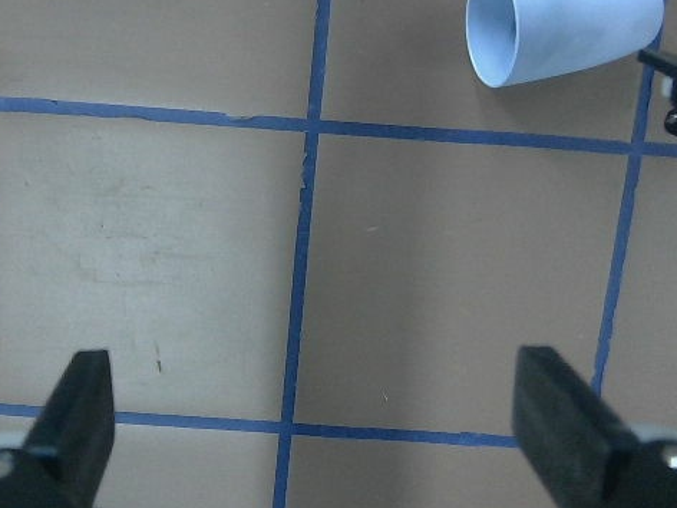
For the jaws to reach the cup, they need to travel 14.8 centimeters to the right, 9.4 centimeters up and 26.8 centimeters forward.
